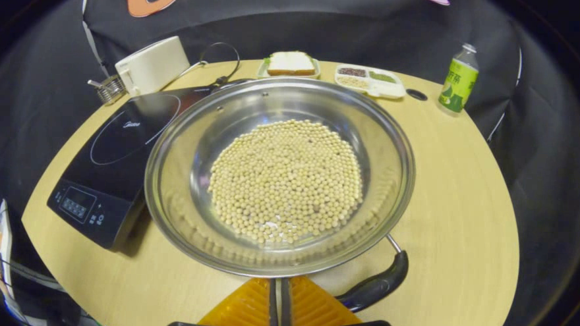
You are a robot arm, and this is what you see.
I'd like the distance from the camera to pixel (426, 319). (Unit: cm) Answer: Somewhere near 12.8 cm.
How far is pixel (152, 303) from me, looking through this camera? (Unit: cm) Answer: 14.8 cm from the camera.
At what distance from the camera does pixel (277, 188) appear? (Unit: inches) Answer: 8.5 in from the camera.
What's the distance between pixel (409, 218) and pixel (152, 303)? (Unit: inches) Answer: About 12.8 in, straight-line.
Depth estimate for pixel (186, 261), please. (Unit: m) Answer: The camera is 0.192 m from pixel (186, 261).
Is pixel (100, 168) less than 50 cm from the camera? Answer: Yes
